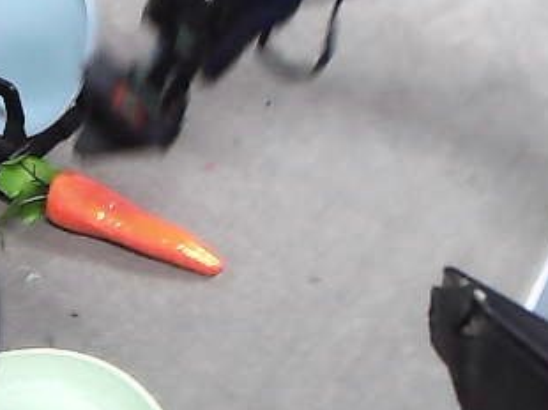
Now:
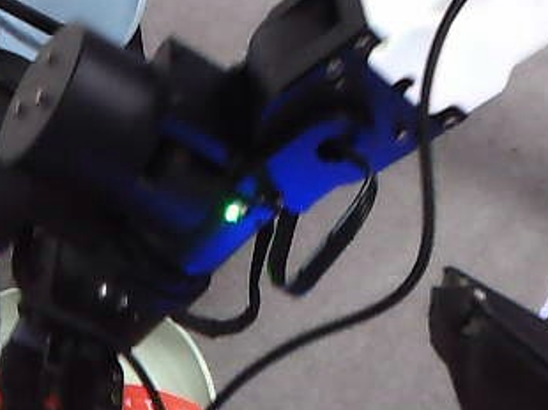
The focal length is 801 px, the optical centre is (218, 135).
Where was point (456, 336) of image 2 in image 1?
on the gripper
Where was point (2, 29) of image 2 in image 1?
out of view
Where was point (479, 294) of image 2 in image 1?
on the gripper
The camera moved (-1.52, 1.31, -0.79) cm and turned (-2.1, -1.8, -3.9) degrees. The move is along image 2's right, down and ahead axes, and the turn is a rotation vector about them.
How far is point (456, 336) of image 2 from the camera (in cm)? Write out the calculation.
Same point in image 1: it moves with the camera, so can't triangulate
Depth ~ 12.2 cm
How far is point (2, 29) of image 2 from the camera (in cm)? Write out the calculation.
Same point in image 1: out of view, so can't triangulate
Depth ~ 68.5 cm
